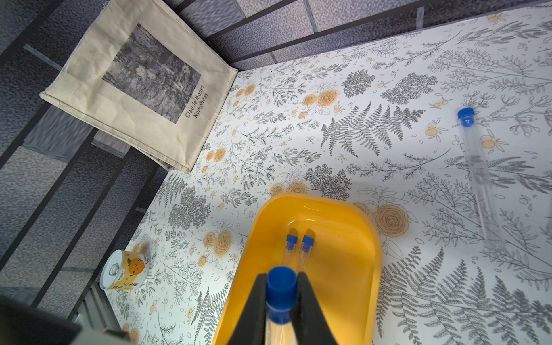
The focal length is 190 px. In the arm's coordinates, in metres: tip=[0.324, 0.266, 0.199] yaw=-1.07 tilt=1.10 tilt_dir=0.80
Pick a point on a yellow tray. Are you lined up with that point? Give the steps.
Yellow tray: pixel (343, 284)
Spot straight below the gripper: (356, 296)
Error right in the image ≈ -0.013 m
Error up in the image ≈ 0.013 m
Image right, in the arm's axes = (cos(yaw), sin(yaw)) = (cos(-1.07), sin(-1.07)) = (0.480, -0.877)
Image up, in the arm's axes = (-sin(yaw), cos(yaw)) = (0.877, 0.480)
Move = error right × image right + error up × image up = -0.013 × (0.480, -0.877) + 0.013 × (0.877, 0.480) = (0.005, 0.018) m
Goal = tip + move = (0.324, 0.266) + (0.005, 0.018) = (0.329, 0.284) m
Distance to move = √(0.005² + 0.018²) = 0.019 m
Lined up (within 0.02 m)? 0.019 < 0.02, so yes
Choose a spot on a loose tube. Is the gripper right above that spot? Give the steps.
Loose tube: pixel (478, 167)
Spot straight below the gripper: (356, 296)
Error right in the image ≈ 0.162 m
Error up in the image ≈ 0.121 m
Image right, in the arm's axes = (cos(yaw), sin(yaw)) = (cos(-1.07), sin(-1.07)) = (0.480, -0.877)
Image up, in the arm's axes = (-sin(yaw), cos(yaw)) = (0.877, 0.480)
Move = error right × image right + error up × image up = 0.162 × (0.480, -0.877) + 0.121 × (0.877, 0.480) = (0.184, -0.084) m
Goal = tip + move = (0.324, 0.266) + (0.184, -0.084) = (0.508, 0.182) m
Distance to move = √(0.184² + (-0.084)²) = 0.202 m
Lined up (within 0.02 m)? 0.202 ≥ 0.02, so no
